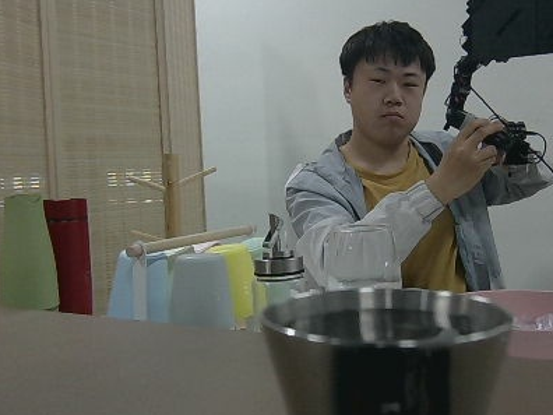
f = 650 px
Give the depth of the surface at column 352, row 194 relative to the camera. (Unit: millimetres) Roughly 1344 millimetres
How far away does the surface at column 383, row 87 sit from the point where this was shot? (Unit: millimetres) Roughly 1329 millimetres
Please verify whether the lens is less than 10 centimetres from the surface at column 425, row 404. Nope
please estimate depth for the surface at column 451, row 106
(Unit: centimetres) Roughly 119.1 centimetres
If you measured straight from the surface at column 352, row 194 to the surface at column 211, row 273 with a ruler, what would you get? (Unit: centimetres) Roughly 65.9 centimetres
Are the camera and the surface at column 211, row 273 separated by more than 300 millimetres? Yep
